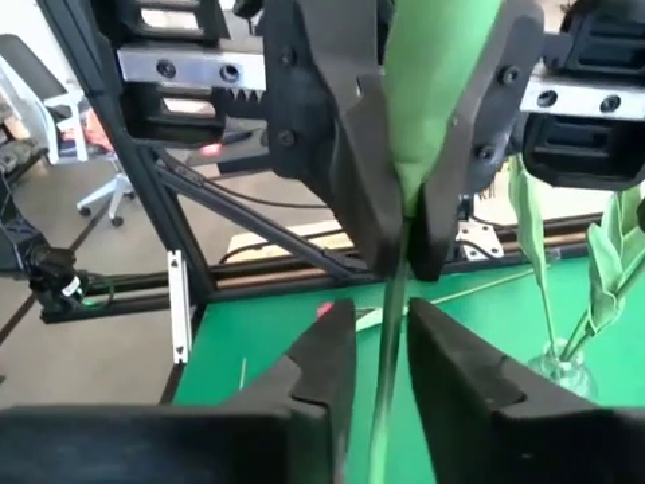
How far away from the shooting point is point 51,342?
6.734ft

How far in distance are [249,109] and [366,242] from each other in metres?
0.08

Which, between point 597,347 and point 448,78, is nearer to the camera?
point 448,78

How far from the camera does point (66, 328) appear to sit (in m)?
2.11

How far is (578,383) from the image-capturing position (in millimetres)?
337

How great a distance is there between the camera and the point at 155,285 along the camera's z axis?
28.42 inches

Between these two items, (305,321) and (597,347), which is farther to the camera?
(305,321)

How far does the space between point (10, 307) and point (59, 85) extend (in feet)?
4.19

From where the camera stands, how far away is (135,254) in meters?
2.53

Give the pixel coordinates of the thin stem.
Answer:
(391, 303)

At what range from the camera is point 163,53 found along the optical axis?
13.9cm

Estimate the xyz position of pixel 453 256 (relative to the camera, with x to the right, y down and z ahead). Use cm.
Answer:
(18.8, 2.0, 61.4)

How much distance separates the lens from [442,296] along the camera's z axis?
1.908 feet

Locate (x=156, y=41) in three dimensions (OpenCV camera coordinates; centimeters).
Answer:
(-5.4, -6.5, 14.3)

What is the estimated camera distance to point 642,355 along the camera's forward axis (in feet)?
1.49

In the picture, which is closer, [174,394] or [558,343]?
[558,343]

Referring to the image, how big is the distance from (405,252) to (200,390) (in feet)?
1.66

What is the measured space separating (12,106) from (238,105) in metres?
4.66
